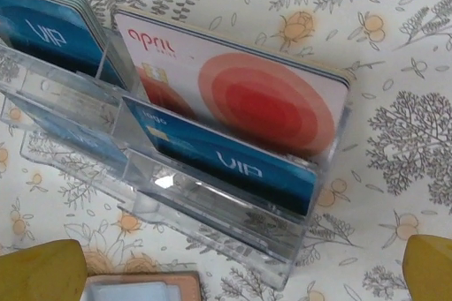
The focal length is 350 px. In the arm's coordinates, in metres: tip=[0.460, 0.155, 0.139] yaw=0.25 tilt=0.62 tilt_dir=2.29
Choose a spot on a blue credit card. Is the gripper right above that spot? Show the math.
Blue credit card: at (282, 181)
Where the gripper would land: (290, 215)
Offset right in the picture ~ 0.001 m
Offset up in the picture ~ 0.017 m
Picture right, in the arm's axes = (cos(yaw), sin(yaw)) = (cos(0.25), sin(0.25)) = (0.969, 0.247)
Picture up, in the arm's axes = (-sin(yaw), cos(yaw)) = (-0.247, 0.969)
Move = offset right * picture right + offset up * picture up = 0.001 * (0.969, 0.247) + 0.017 * (-0.247, 0.969) = (-0.003, 0.017) m
New position = tip + move = (0.460, 0.155) + (-0.003, 0.017) = (0.457, 0.172) m
Length of the move = sqrt((-0.003)**2 + 0.017**2) = 0.017 m
Lined up (within 0.02 m)? 0.017 < 0.02, so yes
